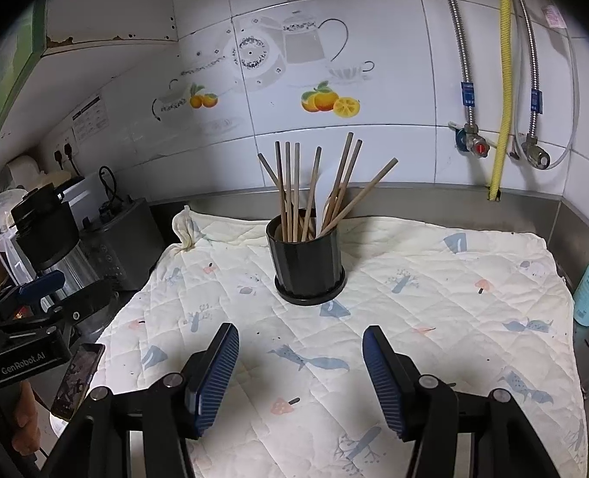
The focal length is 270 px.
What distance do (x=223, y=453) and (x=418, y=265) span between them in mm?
400

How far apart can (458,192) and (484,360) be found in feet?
0.972

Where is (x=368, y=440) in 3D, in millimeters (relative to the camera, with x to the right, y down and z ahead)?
(74, 201, 198)

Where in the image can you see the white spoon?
[327,185]

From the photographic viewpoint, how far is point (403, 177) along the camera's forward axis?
0.447 m

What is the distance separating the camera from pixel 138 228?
491mm

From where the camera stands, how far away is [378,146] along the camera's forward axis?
0.429 meters

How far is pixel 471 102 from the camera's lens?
12.05 inches

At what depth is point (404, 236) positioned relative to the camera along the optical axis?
1.470ft

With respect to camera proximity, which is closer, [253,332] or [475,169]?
[253,332]

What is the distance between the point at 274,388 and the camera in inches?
10.72

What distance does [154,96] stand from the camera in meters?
0.456

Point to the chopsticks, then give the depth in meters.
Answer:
(295,206), 0.402 meters

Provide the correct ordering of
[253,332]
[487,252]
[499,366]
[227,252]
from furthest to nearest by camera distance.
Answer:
[227,252]
[487,252]
[253,332]
[499,366]

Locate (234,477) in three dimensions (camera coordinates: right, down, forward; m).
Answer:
(-0.062, 0.239, 0.177)

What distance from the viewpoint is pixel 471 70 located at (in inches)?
11.83

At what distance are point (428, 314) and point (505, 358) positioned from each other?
13.4 centimetres

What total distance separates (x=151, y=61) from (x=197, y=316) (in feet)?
1.751

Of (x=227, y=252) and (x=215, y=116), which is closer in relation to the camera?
(x=215, y=116)
